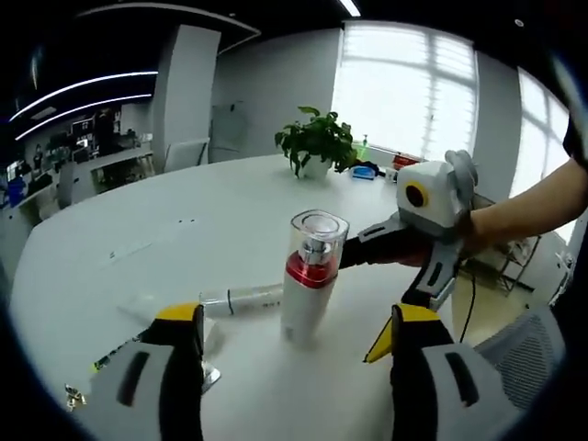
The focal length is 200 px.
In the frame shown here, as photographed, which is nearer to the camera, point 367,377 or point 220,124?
point 367,377

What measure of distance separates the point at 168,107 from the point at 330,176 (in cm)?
236.1

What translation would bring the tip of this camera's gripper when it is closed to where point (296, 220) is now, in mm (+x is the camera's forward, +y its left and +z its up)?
(17, -1, 49)

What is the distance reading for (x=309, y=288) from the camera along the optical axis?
0.15 meters

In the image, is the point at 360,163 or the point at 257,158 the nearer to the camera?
the point at 360,163

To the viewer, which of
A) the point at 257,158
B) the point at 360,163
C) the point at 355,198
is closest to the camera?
the point at 355,198

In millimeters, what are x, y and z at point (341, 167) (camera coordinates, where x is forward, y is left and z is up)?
(892, -207, 249)

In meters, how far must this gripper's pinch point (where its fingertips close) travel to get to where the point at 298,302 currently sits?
0.04

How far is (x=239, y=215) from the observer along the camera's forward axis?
0.50m

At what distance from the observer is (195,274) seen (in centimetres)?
28.8

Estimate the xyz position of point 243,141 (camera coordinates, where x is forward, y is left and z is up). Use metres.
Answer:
(2.968, 0.920, 1.297)

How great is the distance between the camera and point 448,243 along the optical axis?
14.2cm

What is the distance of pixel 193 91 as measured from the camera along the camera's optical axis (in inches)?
77.39

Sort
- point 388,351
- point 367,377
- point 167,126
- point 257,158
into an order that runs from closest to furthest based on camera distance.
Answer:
point 388,351 → point 367,377 → point 257,158 → point 167,126

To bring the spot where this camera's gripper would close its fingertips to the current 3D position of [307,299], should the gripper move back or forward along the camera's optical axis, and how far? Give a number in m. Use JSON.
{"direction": "forward", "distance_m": 0.028}

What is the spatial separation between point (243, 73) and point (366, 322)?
363.9 cm

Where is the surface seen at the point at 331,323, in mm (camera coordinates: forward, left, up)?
(239, -46, -145)

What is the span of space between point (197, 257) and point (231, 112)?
132.92 inches

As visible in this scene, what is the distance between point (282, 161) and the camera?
126.5cm

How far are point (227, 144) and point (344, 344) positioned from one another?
140.97 inches

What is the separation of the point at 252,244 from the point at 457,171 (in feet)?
1.20

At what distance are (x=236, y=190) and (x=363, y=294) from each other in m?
0.54

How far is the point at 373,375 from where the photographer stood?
0.16 meters

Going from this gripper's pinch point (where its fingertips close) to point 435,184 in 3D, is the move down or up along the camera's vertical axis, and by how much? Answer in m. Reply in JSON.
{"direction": "up", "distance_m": 0.080}

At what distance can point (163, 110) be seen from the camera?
1.78 meters

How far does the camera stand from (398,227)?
19.5 centimetres
